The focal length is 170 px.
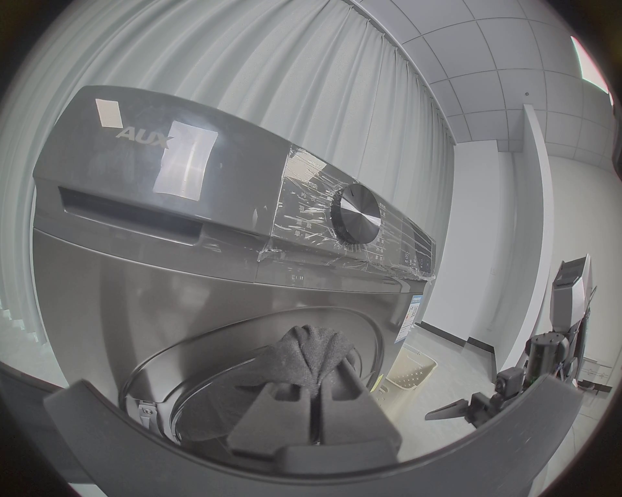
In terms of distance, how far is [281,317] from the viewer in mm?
158

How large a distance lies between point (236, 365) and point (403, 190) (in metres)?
1.377

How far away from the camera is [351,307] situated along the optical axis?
19.7 centimetres

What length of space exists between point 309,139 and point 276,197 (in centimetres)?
74.0

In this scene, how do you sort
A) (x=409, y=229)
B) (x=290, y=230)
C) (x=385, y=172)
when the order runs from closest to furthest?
(x=290, y=230) → (x=409, y=229) → (x=385, y=172)

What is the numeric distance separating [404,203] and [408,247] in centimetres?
113.3

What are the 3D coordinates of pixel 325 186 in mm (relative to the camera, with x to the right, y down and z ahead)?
(14, -57, 150)

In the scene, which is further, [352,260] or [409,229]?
[409,229]

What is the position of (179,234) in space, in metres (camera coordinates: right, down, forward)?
(-0.087, -0.009, 0.094)

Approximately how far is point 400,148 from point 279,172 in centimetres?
137.0

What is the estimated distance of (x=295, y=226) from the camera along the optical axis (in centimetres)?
13.1

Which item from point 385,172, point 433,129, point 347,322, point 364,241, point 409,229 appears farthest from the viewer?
point 433,129

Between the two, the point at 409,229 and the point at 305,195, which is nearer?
the point at 305,195

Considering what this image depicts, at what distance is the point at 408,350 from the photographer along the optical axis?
2.480 ft

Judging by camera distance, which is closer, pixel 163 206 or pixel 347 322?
pixel 163 206

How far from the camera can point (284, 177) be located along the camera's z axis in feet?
0.416

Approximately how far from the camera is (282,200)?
12.5 cm

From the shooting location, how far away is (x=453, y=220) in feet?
5.999

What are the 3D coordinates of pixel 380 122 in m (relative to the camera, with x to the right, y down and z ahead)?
(0.475, -0.853, 0.921)

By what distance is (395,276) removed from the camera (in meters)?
0.234

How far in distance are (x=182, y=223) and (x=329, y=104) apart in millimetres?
982

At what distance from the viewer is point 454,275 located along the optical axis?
1731mm
